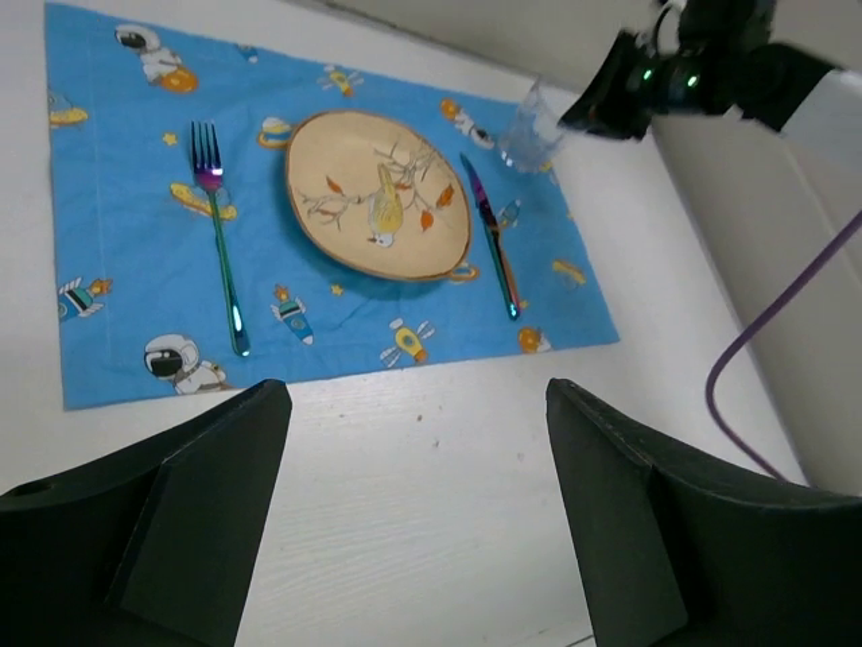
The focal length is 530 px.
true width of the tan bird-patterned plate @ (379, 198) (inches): 7.5
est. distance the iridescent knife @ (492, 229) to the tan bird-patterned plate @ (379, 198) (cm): 14.1
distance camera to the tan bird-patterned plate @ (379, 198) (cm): 52.7
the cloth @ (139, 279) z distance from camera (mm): 387
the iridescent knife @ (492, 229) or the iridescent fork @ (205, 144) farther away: iridescent knife
